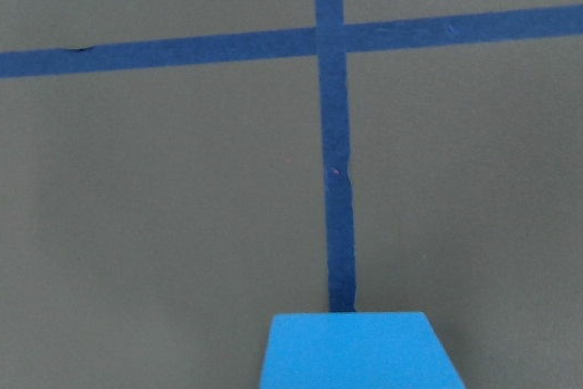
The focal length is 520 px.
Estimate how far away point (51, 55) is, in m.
0.20
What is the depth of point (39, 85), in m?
0.20
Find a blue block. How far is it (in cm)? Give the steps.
Location: (338, 370)
Endpoints: (263, 371), (456, 371)
Apparent size = 456 - 263 = 193 px
Physical size ≈ 4.8 cm
Distance = focal length × physical size / apparent size = 520 × 4.8 / 193 = 12.9 cm
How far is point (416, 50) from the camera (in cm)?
18.0
